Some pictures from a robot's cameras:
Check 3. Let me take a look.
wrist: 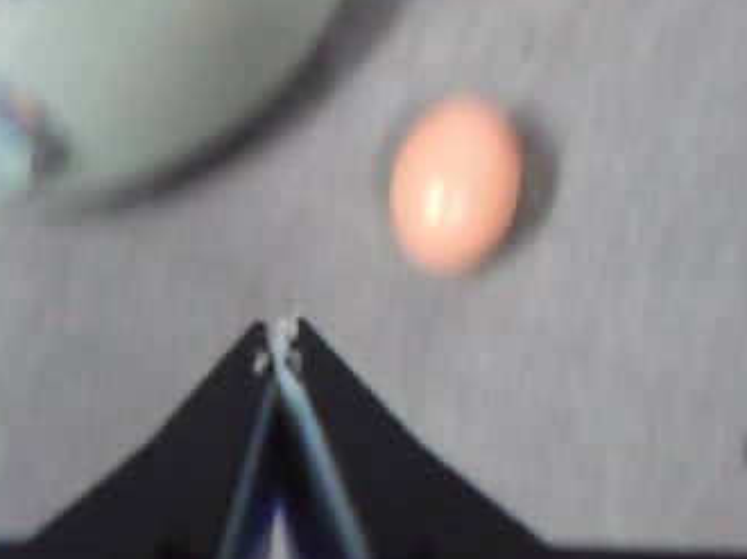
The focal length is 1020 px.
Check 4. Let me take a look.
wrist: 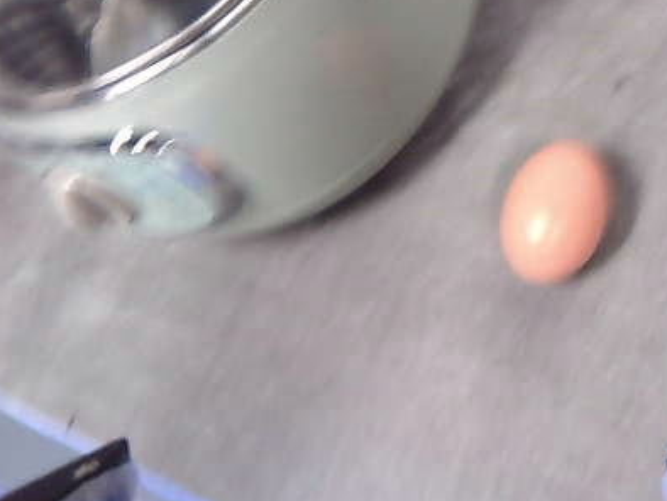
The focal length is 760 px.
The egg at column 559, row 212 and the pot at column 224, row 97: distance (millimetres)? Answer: 137
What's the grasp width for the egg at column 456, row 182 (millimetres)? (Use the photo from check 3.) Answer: 45
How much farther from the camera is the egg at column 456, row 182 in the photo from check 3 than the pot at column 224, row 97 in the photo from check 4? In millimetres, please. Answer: 44
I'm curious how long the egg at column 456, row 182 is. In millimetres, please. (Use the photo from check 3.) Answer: 63
